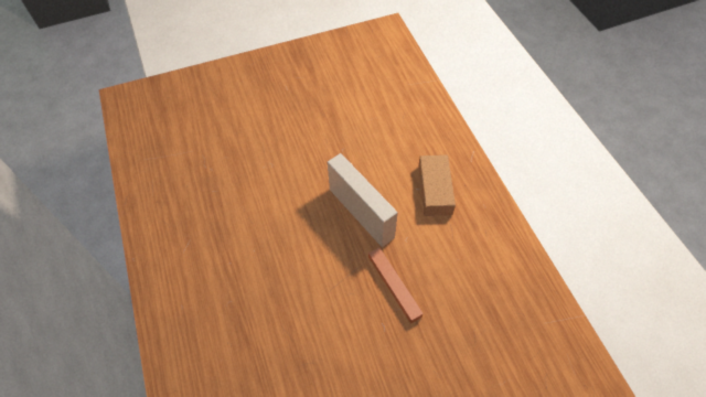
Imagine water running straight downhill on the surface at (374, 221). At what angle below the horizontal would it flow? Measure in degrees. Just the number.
89
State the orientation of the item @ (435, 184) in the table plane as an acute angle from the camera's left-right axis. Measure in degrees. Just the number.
88
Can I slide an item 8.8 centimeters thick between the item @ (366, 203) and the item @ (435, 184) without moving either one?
No.
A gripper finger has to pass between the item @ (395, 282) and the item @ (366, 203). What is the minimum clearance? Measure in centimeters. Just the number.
0.6
